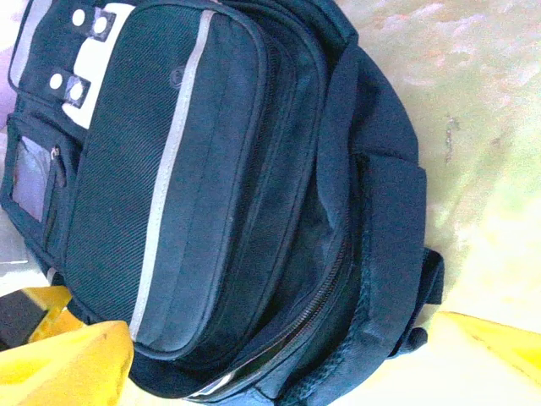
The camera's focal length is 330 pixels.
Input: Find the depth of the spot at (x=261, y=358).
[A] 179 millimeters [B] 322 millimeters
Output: A
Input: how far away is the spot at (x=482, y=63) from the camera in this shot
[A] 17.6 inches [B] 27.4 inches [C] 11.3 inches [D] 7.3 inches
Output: D
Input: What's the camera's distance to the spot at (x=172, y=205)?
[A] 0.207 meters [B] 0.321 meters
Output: A
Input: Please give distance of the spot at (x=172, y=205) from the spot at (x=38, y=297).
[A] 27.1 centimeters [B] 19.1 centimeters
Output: B
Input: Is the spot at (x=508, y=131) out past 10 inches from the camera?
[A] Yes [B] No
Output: B
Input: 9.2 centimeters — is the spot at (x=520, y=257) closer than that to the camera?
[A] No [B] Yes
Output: A
